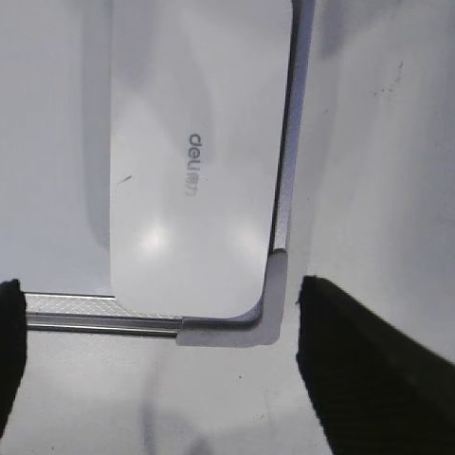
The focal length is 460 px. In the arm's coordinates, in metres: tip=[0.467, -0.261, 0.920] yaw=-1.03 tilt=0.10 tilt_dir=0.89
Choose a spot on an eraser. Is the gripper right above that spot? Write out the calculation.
Eraser: pixel (191, 161)
Going straight down, the gripper lands at: (162, 210)
Error right in the image ≈ 0.011 m
Error up in the image ≈ 0.021 m
Image right, in the arm's axes = (cos(yaw), sin(yaw)) = (cos(-1.03), sin(-1.03)) = (0.515, -0.857)
Image up, in the arm's axes = (-sin(yaw), cos(yaw)) = (0.857, 0.515)
Move = error right × image right + error up × image up = 0.011 × (0.515, -0.857) + 0.021 × (0.857, 0.515) = (0.024, 0.001) m
New position = tip + move = (0.467, -0.261) + (0.024, 0.001) = (0.491, -0.260) m
Distance to move = √(0.024² + 0.001²) = 0.024 m
Lined up (within 0.02 m)? 0.024 ≥ 0.02, so no
